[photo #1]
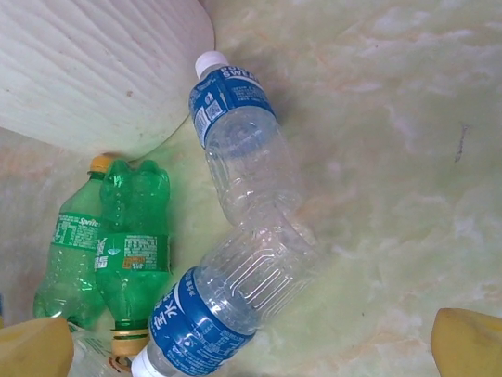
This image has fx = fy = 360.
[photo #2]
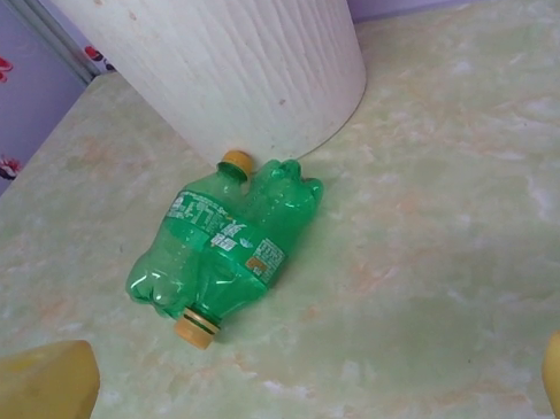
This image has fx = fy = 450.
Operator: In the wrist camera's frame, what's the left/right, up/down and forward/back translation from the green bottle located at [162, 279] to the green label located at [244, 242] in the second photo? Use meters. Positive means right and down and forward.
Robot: (0.070, -0.033, -0.025)
